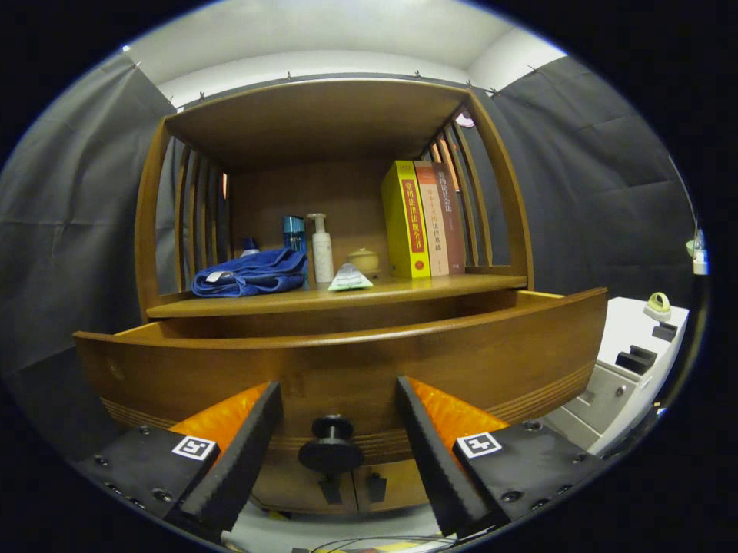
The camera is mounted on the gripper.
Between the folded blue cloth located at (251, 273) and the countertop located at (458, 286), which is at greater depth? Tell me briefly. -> The folded blue cloth is further away.
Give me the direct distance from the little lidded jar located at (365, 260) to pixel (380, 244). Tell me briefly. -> My estimate is 4.4 inches.
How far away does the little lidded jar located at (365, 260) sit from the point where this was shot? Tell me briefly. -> 21.6 inches, roughly.
